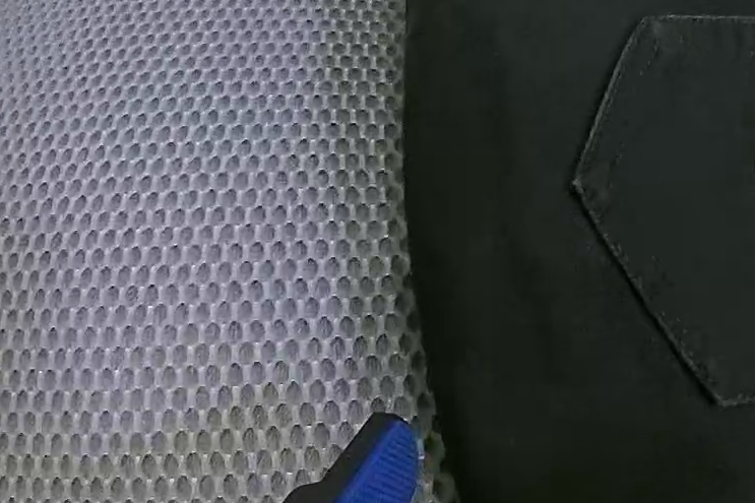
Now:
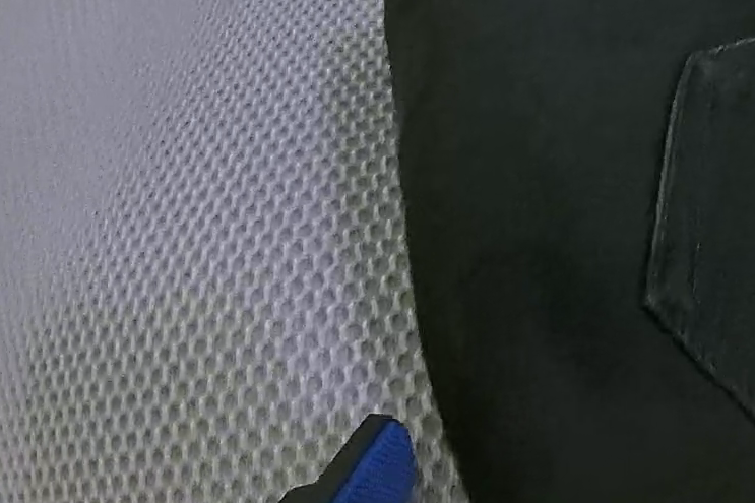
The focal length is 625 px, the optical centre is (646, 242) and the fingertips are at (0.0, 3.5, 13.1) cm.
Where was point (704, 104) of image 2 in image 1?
[648, 55]
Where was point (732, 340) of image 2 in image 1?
[633, 232]
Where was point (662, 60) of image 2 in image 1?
[621, 15]
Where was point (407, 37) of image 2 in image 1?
out of view
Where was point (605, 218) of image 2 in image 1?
[553, 119]
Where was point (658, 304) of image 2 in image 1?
[581, 187]
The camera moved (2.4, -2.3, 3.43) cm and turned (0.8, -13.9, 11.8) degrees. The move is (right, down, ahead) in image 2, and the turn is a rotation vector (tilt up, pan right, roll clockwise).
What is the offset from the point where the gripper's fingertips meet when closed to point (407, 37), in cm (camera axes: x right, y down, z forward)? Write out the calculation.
Match in image 1: out of view, so can't triangulate
Estimated depth ≈ 14.9 cm
Right of the camera ≈ -6.3 cm
Down from the camera ≈ -5.4 cm
From the fingertips = (right, down, depth) - fingertips = (-6.3, -5.4, 14.9) - (0.0, 3.5, 13.1) = (-6.3, -8.9, 1.8) cm
Between the fingers? no
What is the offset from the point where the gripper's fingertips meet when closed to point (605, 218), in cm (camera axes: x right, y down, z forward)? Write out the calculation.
Match in image 1: (553, 119)
Lens distortion: small
With the camera's turn undone = (553, 119) rotated by (-0.8, 13.9, -11.8) degrees = (682, 135)
Disparity in y = 135 - 218 = -83 px
Pixels from centre = 135 - 242 = -107 px
Depth = (focal length × move down - pixels from centre × move ahead) / disparity = (625 × (-2.3) - (-107) × 3.43) / (-83) = (-1437.5 - (-367.01)) / (-83) = -1070.49 / (-83) = 12.9 cm
Right of the camera = (x - centre x) × depth / focal length = (605 - 646) × 12.9 / 625 = -0.8 cm
Down from the camera = (y - centre y) × depth / focal length = (218 - 242) × 12.9 / 625 = -0.5 cm
From the fingertips = (right, down, depth) - fingertips = (-0.8, -0.5, 12.9) - (0.0, 3.5, 13.1) = (-0.8, -4.0, -0.2) cm
Between the fingers? no
